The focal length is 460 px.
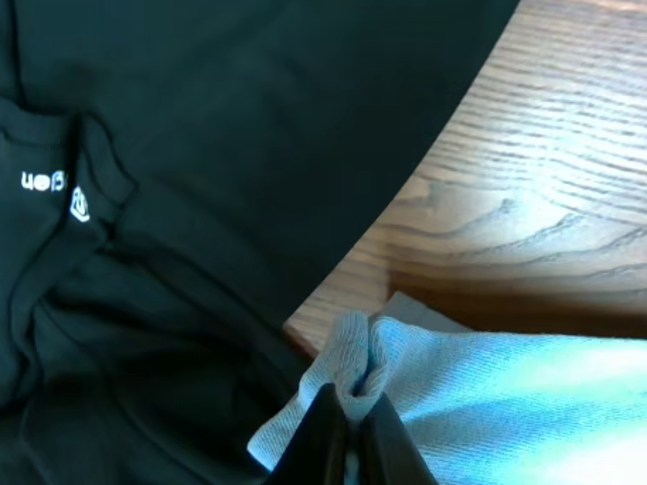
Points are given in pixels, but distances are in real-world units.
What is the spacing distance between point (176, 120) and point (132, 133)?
2.4cm

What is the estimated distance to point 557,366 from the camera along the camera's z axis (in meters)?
0.18

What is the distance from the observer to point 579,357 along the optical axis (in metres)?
0.18

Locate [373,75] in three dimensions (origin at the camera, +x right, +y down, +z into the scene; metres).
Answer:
(0.023, -0.075, 0.206)

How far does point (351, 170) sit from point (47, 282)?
0.515 feet

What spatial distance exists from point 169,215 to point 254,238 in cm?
4.4

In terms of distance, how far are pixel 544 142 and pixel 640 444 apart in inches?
5.33

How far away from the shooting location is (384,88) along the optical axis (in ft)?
0.68

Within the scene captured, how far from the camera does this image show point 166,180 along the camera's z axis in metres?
0.23

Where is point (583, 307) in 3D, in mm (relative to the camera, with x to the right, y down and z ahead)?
(125, 31, 212)

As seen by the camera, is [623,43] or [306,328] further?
[306,328]

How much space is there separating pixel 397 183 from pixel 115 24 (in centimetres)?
15.3

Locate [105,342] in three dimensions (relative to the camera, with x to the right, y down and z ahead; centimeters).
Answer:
(-10.5, 4.9, 23.0)

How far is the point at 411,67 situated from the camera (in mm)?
204

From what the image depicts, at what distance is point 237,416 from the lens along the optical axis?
22.2 centimetres

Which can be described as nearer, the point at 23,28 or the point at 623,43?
the point at 623,43

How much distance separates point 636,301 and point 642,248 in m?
0.03

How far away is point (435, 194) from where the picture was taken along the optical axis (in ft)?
0.72

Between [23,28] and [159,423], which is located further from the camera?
[23,28]

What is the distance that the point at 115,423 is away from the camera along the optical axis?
0.651 feet

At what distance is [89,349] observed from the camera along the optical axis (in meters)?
0.23
